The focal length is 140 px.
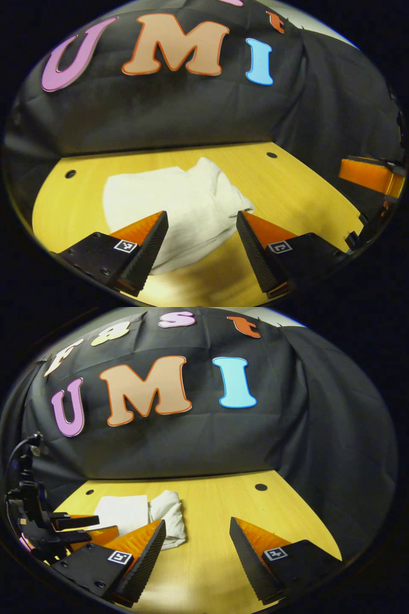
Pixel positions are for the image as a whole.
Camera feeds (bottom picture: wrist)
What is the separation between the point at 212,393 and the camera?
1.653 ft

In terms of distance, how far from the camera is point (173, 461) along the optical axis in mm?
612

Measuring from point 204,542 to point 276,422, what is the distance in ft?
2.05

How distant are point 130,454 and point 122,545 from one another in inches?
22.67

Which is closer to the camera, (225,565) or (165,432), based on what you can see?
(225,565)

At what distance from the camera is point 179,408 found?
0.52 m

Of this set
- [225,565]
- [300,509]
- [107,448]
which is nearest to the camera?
[225,565]

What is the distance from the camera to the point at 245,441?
1.923 ft

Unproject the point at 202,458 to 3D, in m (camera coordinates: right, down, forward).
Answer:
(-0.006, -0.012, 0.613)

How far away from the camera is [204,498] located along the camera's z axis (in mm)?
527

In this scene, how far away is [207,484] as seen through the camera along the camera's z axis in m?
0.61

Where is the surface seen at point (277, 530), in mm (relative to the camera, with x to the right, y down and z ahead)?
(235, 244, 332)

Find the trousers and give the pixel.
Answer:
(168, 513)

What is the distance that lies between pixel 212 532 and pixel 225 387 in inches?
23.95

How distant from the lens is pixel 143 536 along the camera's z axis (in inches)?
3.93

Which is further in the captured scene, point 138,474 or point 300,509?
point 138,474

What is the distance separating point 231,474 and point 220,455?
0.14 meters

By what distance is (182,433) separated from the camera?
1.839 ft
